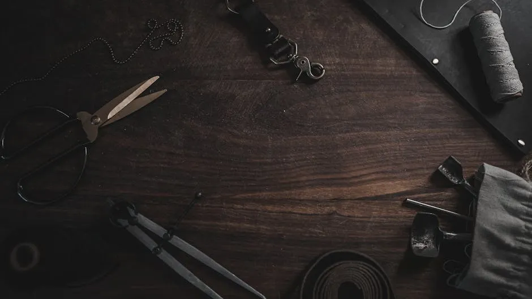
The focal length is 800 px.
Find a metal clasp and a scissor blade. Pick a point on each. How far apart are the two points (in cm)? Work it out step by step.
Metal clasp: at (301, 63), depth ≈ 80.3 cm
Scissor blade: at (135, 106), depth ≈ 79.5 cm
Offset across the image ≈ 17.2 cm
Depth offset = 80.3 - 79.5 = 0.8 cm
Total distance = √(offset across the image² + depth offset²) = √(17.2² + 0.8²) = 17.2 cm
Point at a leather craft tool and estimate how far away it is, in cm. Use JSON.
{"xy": [437, 209], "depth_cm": 77.8}
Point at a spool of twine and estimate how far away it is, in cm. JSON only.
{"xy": [495, 57], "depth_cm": 78.2}
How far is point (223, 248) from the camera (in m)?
0.776
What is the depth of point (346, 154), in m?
0.792
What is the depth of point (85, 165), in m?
0.792
